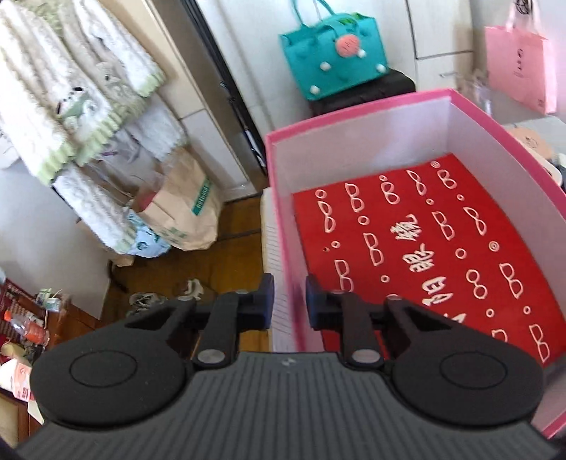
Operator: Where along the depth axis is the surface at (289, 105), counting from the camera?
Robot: 96.4 centimetres
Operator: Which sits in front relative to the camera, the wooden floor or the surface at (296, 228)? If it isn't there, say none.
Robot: The surface at (296, 228)
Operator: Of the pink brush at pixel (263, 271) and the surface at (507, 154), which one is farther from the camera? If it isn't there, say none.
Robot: none
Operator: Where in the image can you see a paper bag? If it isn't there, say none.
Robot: (184, 209)
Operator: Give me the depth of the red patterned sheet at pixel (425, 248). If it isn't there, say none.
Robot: 22.4 centimetres
